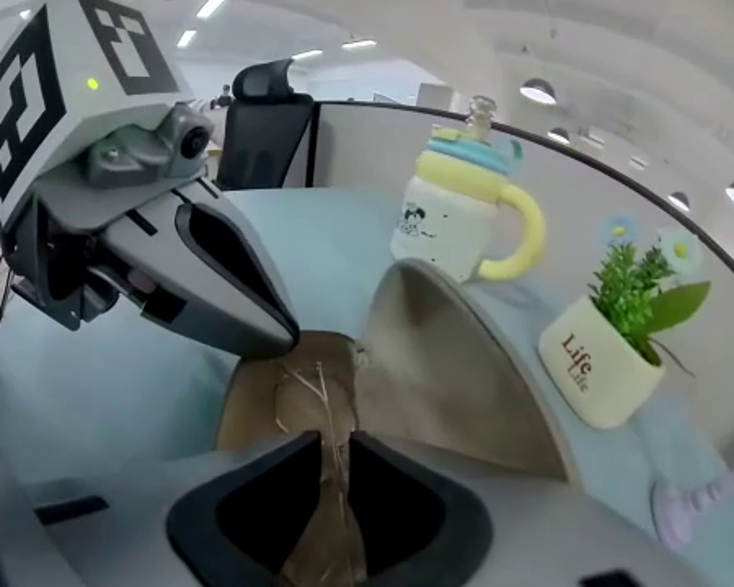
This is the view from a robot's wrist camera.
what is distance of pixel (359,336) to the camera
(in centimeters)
about 19.8 cm
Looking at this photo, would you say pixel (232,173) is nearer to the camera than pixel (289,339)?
no
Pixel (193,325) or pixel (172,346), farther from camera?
pixel (172,346)
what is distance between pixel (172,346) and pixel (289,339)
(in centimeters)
about 10.5 cm
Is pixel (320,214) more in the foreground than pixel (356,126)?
yes
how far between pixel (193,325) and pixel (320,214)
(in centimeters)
about 36.2 cm
